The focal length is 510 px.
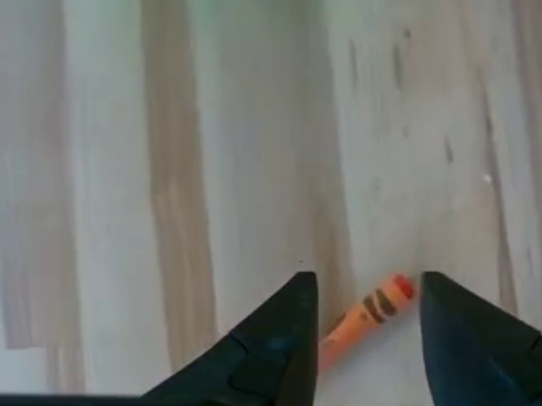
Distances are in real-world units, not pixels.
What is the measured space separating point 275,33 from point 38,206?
0.312ft

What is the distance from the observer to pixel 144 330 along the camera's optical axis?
0.16 metres

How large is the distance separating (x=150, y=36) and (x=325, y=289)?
0.327 ft

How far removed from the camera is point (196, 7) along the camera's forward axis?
16.9 centimetres

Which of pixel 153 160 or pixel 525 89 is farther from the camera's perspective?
pixel 153 160

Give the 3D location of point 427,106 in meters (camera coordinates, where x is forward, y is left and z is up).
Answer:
(0.149, -0.047, 0.029)

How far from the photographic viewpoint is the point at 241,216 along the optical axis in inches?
6.24

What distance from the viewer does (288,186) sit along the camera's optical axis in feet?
0.51

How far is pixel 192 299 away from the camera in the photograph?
159 millimetres

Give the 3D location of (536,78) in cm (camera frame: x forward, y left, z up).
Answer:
(14.3, -7.9, 3.7)

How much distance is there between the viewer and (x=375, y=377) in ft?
0.48

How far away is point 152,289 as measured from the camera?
0.16 m

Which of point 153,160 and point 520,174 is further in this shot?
point 153,160

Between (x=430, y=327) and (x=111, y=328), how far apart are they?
0.11 m

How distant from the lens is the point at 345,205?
0.498ft

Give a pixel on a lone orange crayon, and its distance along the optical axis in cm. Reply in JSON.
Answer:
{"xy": [369, 313], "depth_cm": 14.2}

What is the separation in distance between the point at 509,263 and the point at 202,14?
0.12 m

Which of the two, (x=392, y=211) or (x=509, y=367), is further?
(x=392, y=211)
